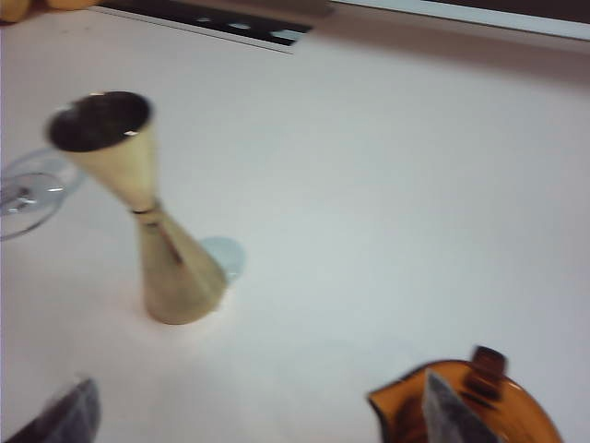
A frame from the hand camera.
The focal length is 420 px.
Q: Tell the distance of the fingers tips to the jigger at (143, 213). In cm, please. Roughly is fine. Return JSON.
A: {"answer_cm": 14}
